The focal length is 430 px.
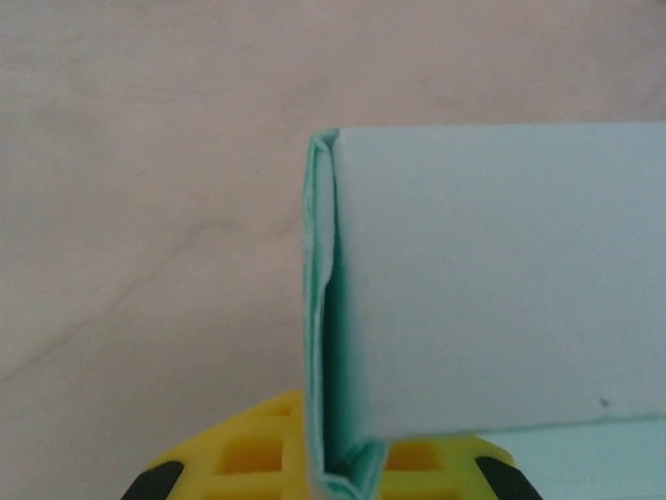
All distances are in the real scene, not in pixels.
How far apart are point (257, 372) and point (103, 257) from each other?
0.287 feet

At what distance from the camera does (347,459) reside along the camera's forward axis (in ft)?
0.201

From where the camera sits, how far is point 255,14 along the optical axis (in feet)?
0.798

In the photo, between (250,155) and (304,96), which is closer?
(250,155)

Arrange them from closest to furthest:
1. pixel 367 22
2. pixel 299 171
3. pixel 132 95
pixel 132 95 → pixel 299 171 → pixel 367 22

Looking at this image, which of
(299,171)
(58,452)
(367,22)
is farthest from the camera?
(367,22)

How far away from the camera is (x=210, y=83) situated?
22.3 centimetres

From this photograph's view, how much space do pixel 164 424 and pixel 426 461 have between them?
15.2cm

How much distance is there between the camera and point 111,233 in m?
0.188

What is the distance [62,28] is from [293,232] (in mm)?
145

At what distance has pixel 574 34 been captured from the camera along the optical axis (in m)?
0.390

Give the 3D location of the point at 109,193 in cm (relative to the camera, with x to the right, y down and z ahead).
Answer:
(-10.2, -2.6, 19.1)

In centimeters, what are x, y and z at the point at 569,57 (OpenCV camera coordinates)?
(21.0, -17.1, 37.9)

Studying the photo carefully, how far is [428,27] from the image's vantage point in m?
0.305

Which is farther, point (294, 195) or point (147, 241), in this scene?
point (294, 195)

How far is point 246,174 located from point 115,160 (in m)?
0.062

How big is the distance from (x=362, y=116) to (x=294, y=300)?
0.123 m

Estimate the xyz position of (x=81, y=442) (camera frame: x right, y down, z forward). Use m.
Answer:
(-0.102, 0.078, 0.168)

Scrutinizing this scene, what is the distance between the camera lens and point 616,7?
434mm

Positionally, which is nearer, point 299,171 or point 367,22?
point 299,171

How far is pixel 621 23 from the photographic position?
17.03 inches

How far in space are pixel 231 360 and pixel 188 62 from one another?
0.153 meters

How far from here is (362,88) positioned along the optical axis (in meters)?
0.268
